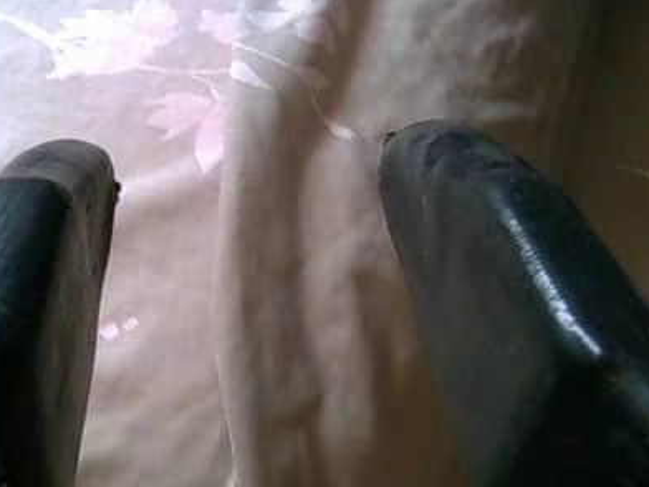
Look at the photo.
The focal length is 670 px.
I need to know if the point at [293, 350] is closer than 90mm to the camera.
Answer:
no
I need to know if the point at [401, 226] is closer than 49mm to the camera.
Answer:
no
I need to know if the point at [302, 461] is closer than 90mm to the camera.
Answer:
no
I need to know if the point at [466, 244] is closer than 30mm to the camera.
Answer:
no
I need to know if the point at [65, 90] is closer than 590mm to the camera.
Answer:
yes
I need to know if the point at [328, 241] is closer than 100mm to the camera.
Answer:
no
